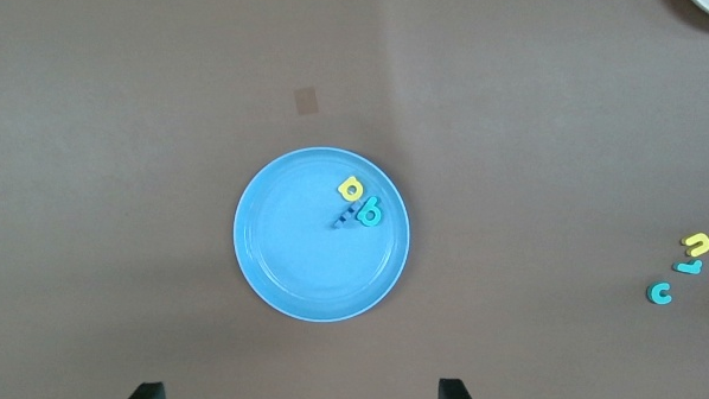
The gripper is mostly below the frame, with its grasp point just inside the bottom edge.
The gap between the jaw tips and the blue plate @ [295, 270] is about 0.376m.
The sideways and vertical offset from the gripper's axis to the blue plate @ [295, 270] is 0.034m to the left and 0.035m down.
